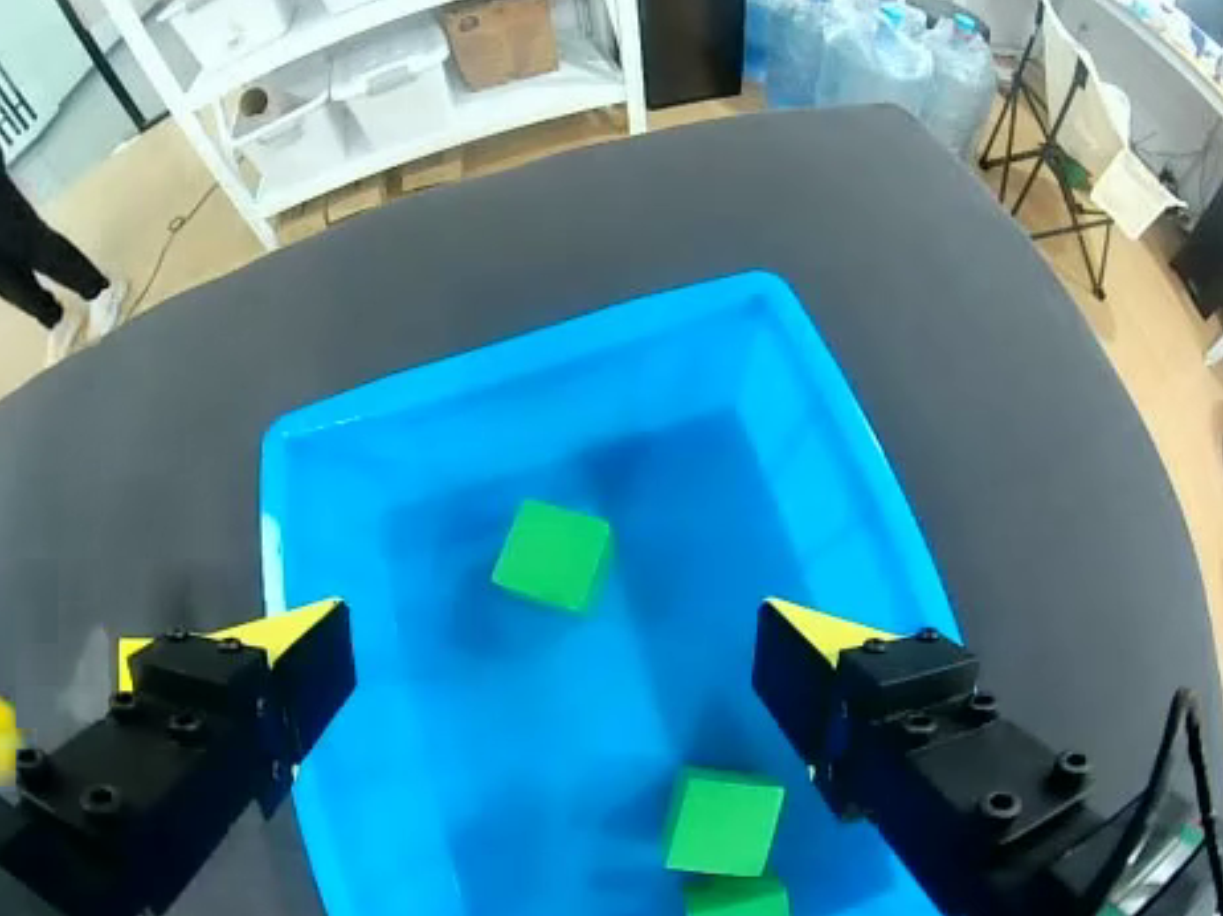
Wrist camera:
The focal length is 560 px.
In camera coordinates, the green cube at column 551, row 562 has a depth of 17cm.
The width across the green cube at column 551, row 562 works out to 3cm.
